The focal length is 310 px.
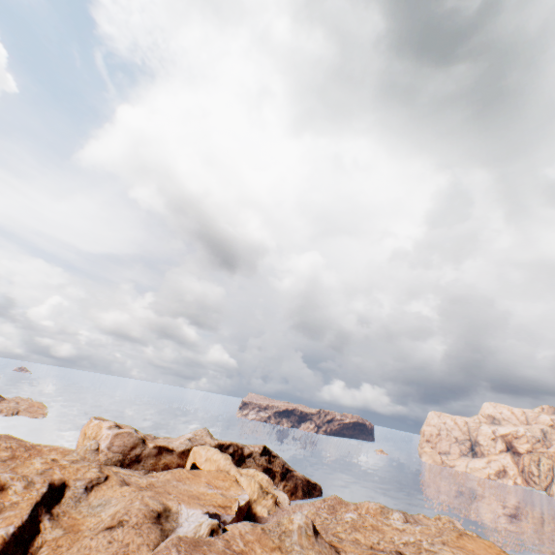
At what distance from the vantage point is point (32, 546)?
21.3 metres

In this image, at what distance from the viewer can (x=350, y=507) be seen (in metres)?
44.6

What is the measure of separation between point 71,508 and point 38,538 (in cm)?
537

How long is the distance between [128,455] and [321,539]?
39327 millimetres

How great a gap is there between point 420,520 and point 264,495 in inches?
994

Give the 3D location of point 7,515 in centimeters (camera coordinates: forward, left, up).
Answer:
(2224, 1926, -1733)

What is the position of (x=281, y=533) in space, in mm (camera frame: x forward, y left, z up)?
(24611, -381, -21133)

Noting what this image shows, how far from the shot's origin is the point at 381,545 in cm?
3008

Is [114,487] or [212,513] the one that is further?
[114,487]

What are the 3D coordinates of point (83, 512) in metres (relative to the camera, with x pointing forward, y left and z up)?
(27.05, 16.89, -20.97)

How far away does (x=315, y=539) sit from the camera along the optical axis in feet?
79.8

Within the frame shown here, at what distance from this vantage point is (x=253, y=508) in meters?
44.7

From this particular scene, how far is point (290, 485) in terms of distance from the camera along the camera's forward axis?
68.3 metres

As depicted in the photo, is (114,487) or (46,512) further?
(114,487)

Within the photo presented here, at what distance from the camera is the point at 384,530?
33.0 metres

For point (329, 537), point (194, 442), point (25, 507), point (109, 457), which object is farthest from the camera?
point (194, 442)

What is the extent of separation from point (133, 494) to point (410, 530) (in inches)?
1149

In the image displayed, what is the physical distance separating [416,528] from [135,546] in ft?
96.2

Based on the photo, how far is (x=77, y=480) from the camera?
3038 cm

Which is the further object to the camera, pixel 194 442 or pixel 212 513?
pixel 194 442

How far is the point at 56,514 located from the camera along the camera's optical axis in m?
25.3

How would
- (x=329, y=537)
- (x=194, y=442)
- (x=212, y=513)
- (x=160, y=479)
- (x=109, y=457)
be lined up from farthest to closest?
(x=194, y=442), (x=109, y=457), (x=160, y=479), (x=329, y=537), (x=212, y=513)

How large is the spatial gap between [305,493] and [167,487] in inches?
1753
